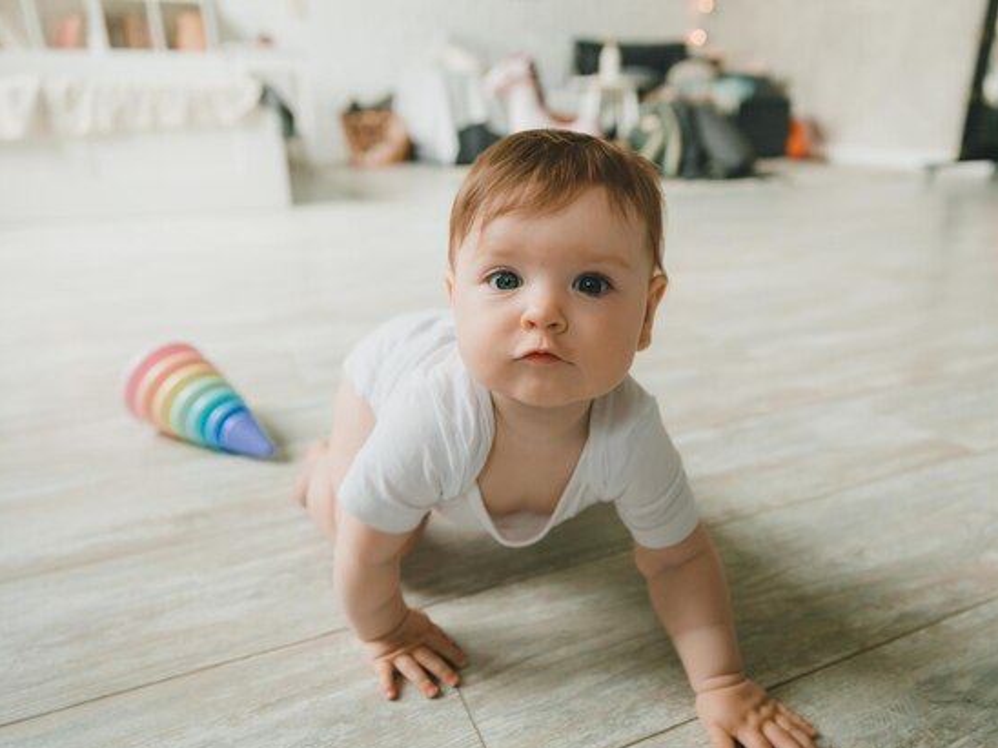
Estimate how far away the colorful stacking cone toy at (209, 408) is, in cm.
101.5
